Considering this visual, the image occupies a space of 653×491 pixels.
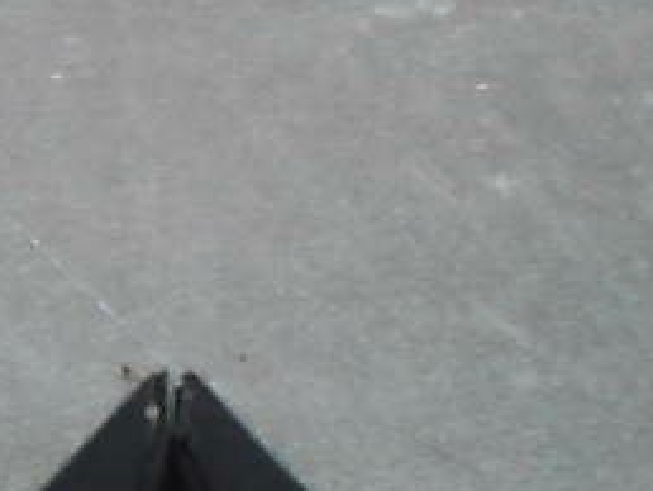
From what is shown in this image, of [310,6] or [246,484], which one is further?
[310,6]

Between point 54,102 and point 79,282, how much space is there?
8.7 cm

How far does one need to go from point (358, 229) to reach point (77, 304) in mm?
83

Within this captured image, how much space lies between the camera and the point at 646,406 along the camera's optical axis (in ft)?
0.933

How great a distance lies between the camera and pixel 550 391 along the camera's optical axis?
0.933 ft

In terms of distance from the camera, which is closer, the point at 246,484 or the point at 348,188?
the point at 246,484

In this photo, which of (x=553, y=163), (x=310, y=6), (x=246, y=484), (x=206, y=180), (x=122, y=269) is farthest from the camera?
(x=310, y=6)

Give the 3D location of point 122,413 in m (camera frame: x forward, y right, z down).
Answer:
(0.118, -0.021, 0.017)

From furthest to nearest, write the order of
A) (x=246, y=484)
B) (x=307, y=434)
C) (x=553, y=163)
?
(x=553, y=163) > (x=307, y=434) > (x=246, y=484)

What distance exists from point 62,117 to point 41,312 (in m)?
0.089

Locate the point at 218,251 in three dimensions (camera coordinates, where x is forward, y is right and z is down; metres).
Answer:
(0.310, -0.029, 0.002)

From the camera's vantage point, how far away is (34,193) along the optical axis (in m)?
0.321

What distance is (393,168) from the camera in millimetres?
349

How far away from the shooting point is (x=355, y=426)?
26.8 centimetres

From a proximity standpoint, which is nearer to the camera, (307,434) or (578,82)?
(307,434)

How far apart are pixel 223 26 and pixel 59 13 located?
2.35 inches

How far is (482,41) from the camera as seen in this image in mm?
415

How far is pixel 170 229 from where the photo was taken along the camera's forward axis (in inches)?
12.41

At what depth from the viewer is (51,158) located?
0.335 meters

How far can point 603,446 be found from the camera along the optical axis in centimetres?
27.4

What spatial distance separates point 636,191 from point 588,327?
6.6cm

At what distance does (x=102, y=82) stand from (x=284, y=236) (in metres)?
0.095

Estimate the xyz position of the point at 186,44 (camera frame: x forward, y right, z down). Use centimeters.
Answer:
(39.4, -4.8, -7.0)
